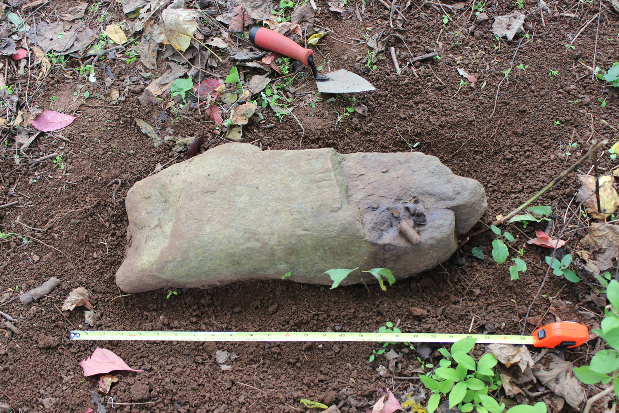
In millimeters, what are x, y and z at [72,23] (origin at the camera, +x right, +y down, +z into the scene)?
(-1951, -1505, 3168)

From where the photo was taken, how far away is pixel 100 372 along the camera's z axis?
2.13 meters

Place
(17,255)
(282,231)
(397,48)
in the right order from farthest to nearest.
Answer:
(397,48), (17,255), (282,231)

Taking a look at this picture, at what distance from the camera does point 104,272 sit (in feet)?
7.99

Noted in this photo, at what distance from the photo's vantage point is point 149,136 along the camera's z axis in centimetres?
275

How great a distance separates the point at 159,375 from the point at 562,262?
92.2 inches

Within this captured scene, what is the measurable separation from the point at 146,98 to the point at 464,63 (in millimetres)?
2385

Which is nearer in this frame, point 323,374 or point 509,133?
point 323,374

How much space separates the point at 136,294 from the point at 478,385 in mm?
1975

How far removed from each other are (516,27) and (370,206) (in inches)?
78.9

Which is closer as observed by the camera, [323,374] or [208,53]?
[323,374]

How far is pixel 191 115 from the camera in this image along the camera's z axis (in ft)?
9.15

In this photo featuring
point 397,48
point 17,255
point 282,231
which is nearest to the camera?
point 282,231

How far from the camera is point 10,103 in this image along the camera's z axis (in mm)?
2883

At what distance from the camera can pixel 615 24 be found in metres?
2.86

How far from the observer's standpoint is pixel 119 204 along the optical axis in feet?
8.48

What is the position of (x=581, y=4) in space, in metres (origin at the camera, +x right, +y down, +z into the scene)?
(2.08, -1.55, 2.94)

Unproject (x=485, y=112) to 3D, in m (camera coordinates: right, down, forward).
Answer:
(1.23, -0.66, 2.69)

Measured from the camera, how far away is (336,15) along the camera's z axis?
10.2ft

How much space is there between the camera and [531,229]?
236 centimetres

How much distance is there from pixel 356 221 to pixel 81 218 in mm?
1836

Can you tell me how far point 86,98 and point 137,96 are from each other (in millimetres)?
392
